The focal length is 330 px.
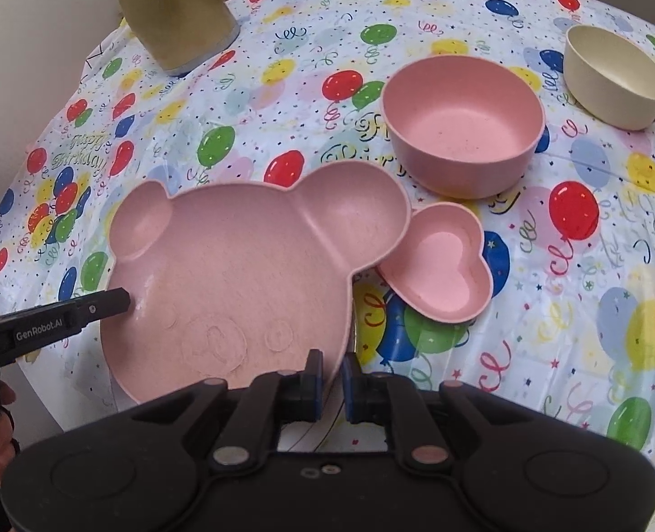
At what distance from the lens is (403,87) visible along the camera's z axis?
22.7 centimetres

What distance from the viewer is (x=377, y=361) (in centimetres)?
20.2

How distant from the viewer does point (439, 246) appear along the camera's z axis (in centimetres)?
21.5

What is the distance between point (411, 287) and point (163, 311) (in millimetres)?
169

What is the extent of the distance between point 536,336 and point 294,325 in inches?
5.89

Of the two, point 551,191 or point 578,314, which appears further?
point 551,191

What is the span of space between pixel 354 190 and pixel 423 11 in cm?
33.9

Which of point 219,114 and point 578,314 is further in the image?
point 219,114

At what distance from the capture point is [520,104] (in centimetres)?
20.0

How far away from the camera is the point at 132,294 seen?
0.21 meters

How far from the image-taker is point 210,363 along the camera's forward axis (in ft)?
0.64

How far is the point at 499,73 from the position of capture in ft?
0.67

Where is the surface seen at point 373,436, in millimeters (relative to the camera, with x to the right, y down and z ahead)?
(28, 102, 183)

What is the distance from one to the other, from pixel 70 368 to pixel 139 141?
0.28 m

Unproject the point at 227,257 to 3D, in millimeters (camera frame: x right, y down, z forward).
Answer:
(-63, -6, 207)

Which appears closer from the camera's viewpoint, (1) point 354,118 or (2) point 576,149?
(2) point 576,149

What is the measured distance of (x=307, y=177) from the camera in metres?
0.18

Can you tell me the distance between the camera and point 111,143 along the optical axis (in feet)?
1.27

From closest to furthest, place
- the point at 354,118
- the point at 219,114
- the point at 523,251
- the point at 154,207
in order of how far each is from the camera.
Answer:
the point at 523,251
the point at 154,207
the point at 354,118
the point at 219,114

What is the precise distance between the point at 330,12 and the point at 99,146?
0.38 metres

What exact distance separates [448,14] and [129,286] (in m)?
0.45

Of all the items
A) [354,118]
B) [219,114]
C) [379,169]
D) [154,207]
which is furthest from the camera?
[219,114]

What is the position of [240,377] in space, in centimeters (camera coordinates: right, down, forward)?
(-5.2, 6.6, 18.8)
